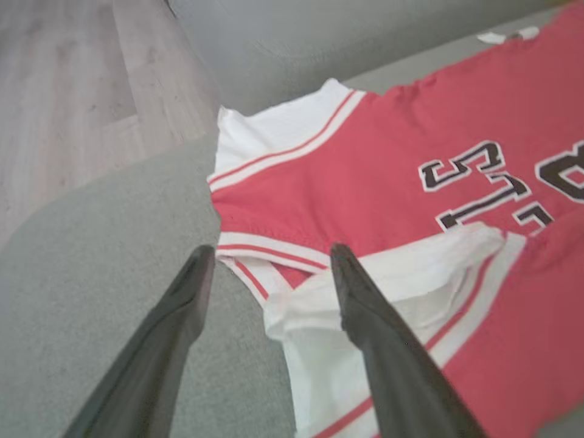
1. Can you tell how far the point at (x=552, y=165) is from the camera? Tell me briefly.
Close to 20.7 cm.
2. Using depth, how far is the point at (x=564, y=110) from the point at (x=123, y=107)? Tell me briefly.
They're about 113.9 cm apart.
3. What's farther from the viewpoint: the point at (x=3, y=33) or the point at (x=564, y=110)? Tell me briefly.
It's the point at (x=3, y=33).
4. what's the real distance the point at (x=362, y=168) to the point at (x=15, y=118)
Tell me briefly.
Around 141.2 cm.
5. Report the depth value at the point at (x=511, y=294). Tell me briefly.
I'd say 15.5 cm.
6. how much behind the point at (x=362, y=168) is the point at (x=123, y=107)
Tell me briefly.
Around 77.3 cm, I think.
